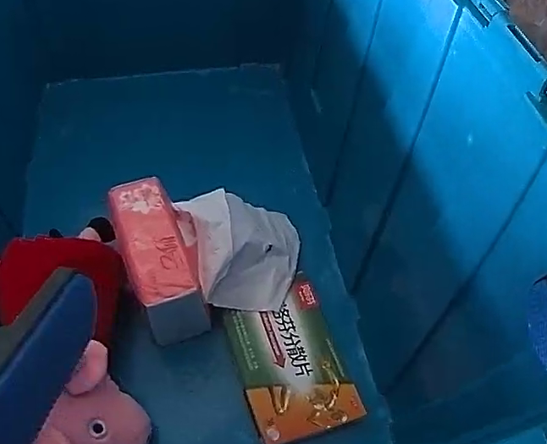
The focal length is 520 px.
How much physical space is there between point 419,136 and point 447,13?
84mm

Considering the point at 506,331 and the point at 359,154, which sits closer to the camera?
the point at 506,331

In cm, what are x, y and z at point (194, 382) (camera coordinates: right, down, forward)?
(-6.7, 13.8, 42.5)

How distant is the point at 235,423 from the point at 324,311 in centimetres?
13.0

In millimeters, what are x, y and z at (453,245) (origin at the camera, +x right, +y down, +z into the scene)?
(107, 17, 300)

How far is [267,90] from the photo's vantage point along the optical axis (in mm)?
632

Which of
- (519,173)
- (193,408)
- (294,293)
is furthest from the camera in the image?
(294,293)

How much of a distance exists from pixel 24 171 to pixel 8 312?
210mm

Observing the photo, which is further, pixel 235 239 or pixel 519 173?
pixel 235 239

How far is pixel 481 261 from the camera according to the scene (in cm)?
27.3

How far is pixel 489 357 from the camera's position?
0.886ft

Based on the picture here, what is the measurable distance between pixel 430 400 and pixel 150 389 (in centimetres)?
22.4

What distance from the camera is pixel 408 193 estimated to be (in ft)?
1.148

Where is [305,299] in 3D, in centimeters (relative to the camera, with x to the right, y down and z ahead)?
(2.7, 6.8, 45.1)

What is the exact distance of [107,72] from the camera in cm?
62.5

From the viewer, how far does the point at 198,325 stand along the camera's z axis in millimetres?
426

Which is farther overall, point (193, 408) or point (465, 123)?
point (193, 408)

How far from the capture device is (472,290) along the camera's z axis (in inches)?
11.11

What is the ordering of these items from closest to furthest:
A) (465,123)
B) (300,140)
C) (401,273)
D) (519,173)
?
(519,173), (465,123), (401,273), (300,140)

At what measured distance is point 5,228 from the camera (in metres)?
0.455

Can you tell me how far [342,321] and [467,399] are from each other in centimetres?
17.9

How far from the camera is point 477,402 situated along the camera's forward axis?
28.3 cm

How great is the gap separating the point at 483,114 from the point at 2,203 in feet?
1.389
